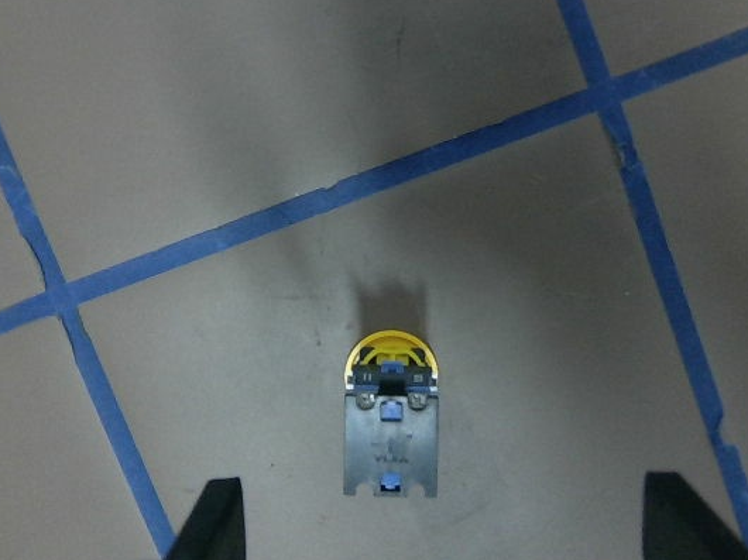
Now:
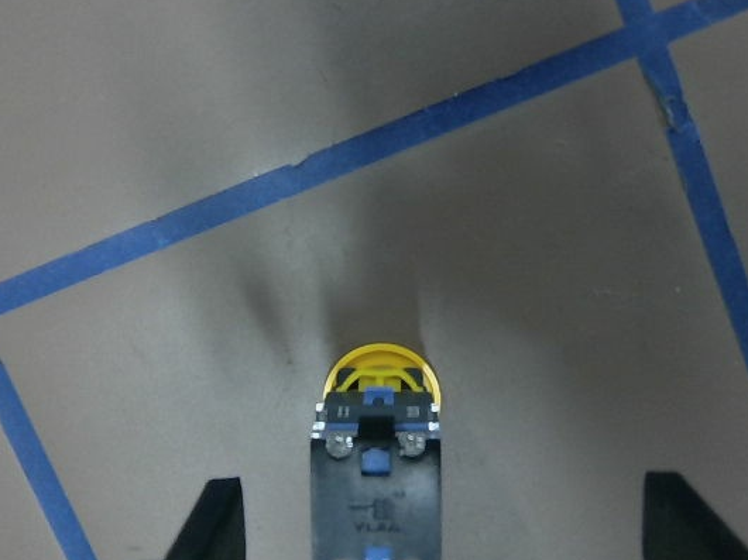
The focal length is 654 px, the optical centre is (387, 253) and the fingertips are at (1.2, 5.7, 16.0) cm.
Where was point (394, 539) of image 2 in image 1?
[403, 468]
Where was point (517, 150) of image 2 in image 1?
[502, 181]
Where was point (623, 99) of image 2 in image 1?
[586, 144]
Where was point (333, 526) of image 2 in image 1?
[359, 458]
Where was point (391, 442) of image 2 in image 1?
[403, 398]
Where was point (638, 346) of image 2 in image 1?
[595, 337]
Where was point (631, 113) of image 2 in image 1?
[592, 155]
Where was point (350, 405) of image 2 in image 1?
[372, 373]
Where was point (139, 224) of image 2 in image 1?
[203, 231]
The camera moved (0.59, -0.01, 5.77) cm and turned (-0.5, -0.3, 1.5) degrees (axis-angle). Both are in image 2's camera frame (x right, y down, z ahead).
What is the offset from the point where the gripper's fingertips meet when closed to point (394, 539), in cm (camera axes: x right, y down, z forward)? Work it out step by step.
Same point in image 1: (403, 468)
Lens distortion: small
Corrected for the turn = (403, 468) rotated by (0.5, 0.3, -1.5) degrees = (412, 461)
Shift in y = 461 - 539 = -78 px
Pixels from centre = 461 - 253 = 208 px
Depth = (focal length * move down - pixels from centre * move ahead) / shift = (654 * (-0.01) - 208 * 5.77) / (-78) = (-6.54 - 1200.16) / (-78) = -1206.7 / (-78) = 15.5 cm
Right of the camera = (x - centre x) * depth / focal length = (394 - 387) * 15.5 / 654 = 0.2 cm
Down from the camera = (y - centre y) * depth / focal length = (539 - 253) * 15.5 / 654 = 6.8 cm
Offset = (right, down, depth) - fingertips = (0.2, 6.8, 15.5) - (1.2, 5.7, 16.0) = (-1.0, 1.1, -0.5) cm
If I closed now, would that point be between the fingertips? yes
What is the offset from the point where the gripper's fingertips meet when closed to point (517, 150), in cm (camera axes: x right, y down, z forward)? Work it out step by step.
Same point in image 1: (502, 181)
Lens distortion: small
Corrected for the turn = (502, 181) rotated by (0.5, 0.3, -1.5) degrees = (504, 172)
Shift in y = 172 - 150 = 22 px
Pixels from centre = 172 - 253 = -81 px
Depth = (focal length * move down - pixels from centre * move ahead) / shift = (654 * (-0.01) - (-81) * 5.77) / 22 = (-6.54 - (-467.37)) / 22 = 460.83 / 22 = 20.9 cm
Right of the camera = (x - centre x) * depth / focal length = (517 - 387) * 20.9 / 654 = 4.2 cm
Down from the camera = (y - centre y) * depth / focal length = (150 - 253) * 20.9 / 654 = -3.3 cm
Offset = (right, down, depth) - fingertips = (4.2, -3.3, 20.9) - (1.2, 5.7, 16.0) = (3.0, -9.0, 4.9) cm
If I closed now, would that point be between the fingertips? no
